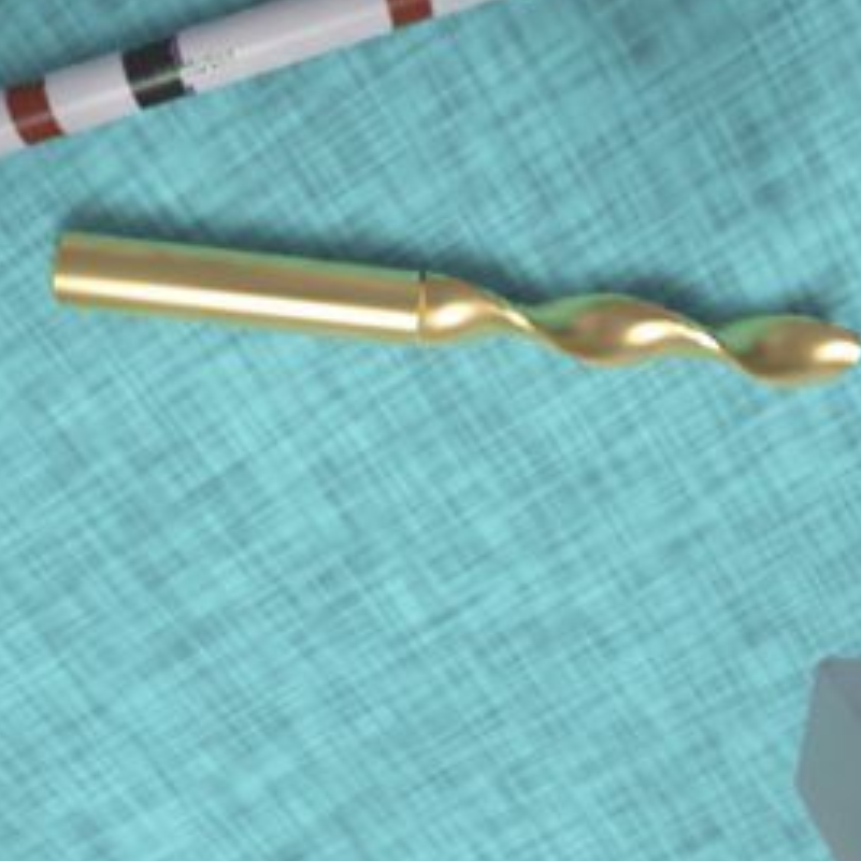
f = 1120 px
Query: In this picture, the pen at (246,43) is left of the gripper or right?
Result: Left
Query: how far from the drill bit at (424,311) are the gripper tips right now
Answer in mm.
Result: ~68 mm
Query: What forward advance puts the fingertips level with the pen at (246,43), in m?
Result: ~0.064 m
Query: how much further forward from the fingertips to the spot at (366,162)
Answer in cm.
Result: ~7.3 cm
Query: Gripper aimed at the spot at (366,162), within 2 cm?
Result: No
